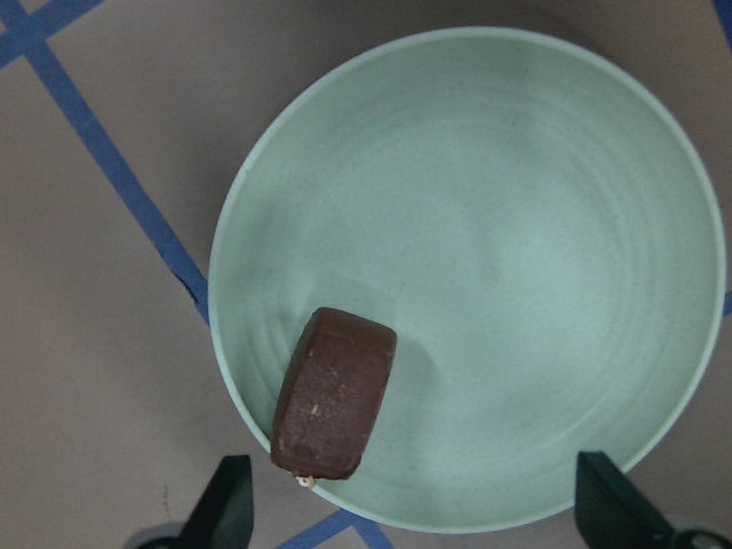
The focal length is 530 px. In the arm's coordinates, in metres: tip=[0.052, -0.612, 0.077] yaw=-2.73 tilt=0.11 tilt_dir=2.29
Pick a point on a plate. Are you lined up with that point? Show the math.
Plate: pixel (482, 191)
Where the gripper would land: (392, 376)
Error right in the image ≈ 0.037 m
Error up in the image ≈ 0.079 m
Image right, in the arm's axes = (cos(yaw), sin(yaw)) = (cos(-2.73), sin(-2.73)) = (-0.916, -0.400)
Image up, in the arm's axes = (-sin(yaw), cos(yaw)) = (0.400, -0.916)
Move = error right · image right + error up · image up = 0.037 · (-0.916, -0.400) + 0.079 · (0.400, -0.916) = (-0.002, -0.087) m
Goal = tip + move = (0.052, -0.612) + (-0.002, -0.087) = (0.050, -0.699) m
Length of the move = √((-0.002)² + (-0.087)²) = 0.087 m
Lined up (within 0.02 m)? 0.087 ≥ 0.02, so no
